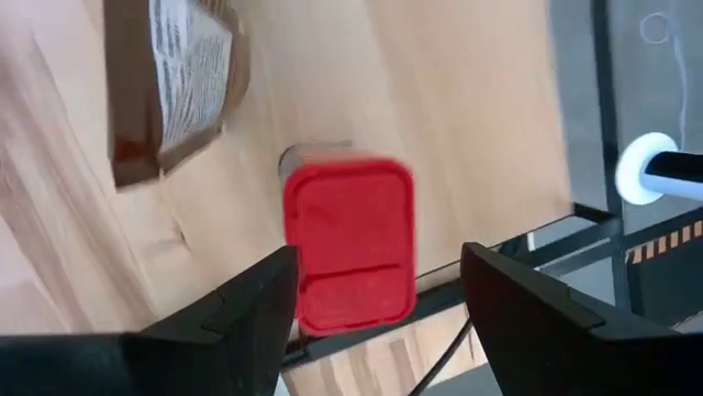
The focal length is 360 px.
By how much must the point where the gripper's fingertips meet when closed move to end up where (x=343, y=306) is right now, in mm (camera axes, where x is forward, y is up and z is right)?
(18, -20, -12)

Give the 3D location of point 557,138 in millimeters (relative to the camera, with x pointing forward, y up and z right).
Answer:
(230, 40, 136)

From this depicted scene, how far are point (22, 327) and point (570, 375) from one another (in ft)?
1.447

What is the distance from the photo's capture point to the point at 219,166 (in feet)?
1.091

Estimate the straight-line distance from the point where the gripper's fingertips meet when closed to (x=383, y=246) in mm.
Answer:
18

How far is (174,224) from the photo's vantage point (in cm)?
33.6

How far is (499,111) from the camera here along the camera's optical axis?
21.8 cm

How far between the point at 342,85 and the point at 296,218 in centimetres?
10.5

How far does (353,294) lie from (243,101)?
11.8 cm

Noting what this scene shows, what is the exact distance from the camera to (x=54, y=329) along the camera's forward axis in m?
0.334

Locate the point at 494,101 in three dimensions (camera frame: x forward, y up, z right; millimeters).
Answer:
(216, 59, 89)

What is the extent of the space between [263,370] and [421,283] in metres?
0.349

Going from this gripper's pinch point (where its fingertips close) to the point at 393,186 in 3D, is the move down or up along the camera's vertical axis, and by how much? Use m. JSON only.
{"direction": "up", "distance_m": 0.023}

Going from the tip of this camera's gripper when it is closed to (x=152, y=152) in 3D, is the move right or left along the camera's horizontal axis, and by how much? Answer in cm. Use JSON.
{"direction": "left", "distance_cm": 5.5}

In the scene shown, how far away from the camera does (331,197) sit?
118 millimetres

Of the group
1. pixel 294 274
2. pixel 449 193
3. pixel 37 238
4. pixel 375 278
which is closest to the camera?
pixel 294 274

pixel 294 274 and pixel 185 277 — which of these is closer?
pixel 294 274

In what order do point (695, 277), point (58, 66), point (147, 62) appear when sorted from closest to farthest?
point (147, 62), point (58, 66), point (695, 277)

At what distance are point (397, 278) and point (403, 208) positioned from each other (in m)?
0.026

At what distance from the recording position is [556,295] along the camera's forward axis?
71 mm

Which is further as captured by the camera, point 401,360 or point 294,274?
point 401,360

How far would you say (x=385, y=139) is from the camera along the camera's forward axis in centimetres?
20.7

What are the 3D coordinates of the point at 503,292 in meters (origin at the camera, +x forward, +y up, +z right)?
(0.083, -0.021, 0.036)

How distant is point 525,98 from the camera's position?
0.220 metres

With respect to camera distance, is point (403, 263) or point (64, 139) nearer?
point (403, 263)

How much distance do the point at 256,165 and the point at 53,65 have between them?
17.9 cm

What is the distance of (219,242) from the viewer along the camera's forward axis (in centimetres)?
34.8
